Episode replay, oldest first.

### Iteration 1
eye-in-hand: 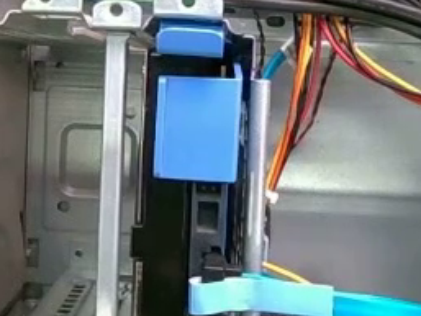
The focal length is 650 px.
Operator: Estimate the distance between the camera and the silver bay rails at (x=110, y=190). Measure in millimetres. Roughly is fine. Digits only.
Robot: 169
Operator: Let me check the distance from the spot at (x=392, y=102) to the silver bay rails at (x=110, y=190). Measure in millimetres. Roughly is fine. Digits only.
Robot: 194
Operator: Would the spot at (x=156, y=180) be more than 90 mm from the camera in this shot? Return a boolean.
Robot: True

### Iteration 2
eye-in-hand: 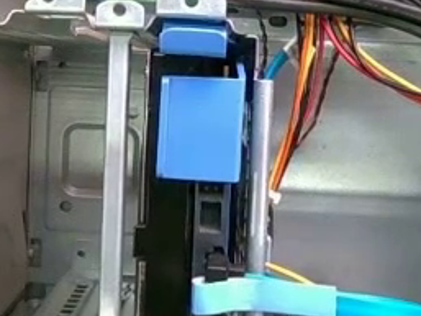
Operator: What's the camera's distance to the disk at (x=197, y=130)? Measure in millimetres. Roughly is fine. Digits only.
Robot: 163
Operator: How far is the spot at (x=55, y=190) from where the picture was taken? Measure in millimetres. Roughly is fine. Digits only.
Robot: 321
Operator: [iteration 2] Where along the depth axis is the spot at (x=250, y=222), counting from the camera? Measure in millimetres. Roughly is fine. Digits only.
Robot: 177
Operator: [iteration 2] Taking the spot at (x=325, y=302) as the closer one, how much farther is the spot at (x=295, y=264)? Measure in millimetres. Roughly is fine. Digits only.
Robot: 170
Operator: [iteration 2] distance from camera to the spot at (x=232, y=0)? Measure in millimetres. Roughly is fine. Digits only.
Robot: 227
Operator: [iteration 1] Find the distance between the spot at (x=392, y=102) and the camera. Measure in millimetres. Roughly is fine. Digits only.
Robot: 321
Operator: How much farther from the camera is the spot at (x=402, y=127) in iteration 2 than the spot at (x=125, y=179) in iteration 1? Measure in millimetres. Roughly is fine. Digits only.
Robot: 144
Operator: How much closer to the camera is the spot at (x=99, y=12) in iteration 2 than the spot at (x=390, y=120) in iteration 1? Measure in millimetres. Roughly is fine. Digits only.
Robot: 163
